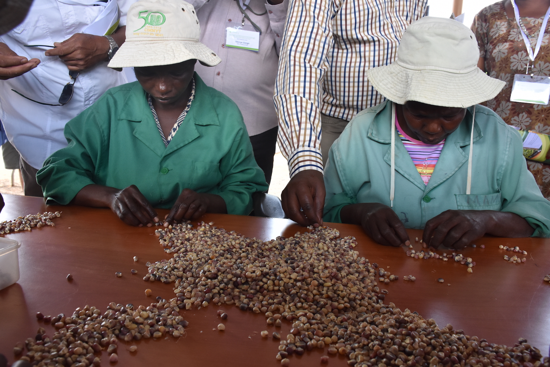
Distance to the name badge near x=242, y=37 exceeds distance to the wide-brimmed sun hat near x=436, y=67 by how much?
Around 1.7 feet deeper.
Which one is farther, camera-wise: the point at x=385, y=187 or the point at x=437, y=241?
the point at x=385, y=187
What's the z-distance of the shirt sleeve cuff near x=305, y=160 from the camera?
Approximately 4.1 feet.
